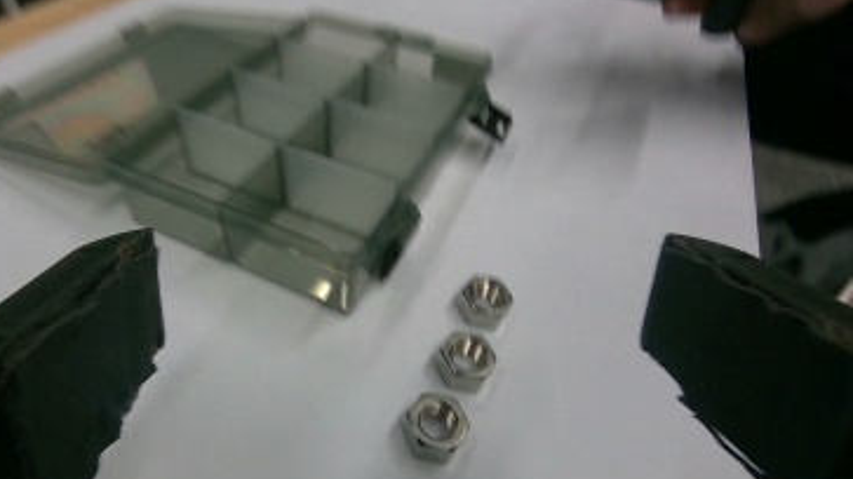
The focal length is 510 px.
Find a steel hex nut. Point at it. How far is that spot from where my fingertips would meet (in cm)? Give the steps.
Where the fingertips would meet: at (398, 266), depth ~ 11.4 cm
Steel hex nut: at (485, 299), depth ~ 23.3 cm
Forward = object depth - fingertip depth = 23.3 - 11.4 = 11.9 cm
Right of the fingertips ~ 5.0 cm
Down from the fingertips ~ 2.3 cm
Total distance = sqrt(forward**2 + right**2 + down**2) = sqrt(11.9**2 + 5.0**2 + 2.3**2) = 13.1 cm
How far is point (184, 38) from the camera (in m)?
0.398
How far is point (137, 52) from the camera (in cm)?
37.9
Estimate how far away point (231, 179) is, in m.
0.277
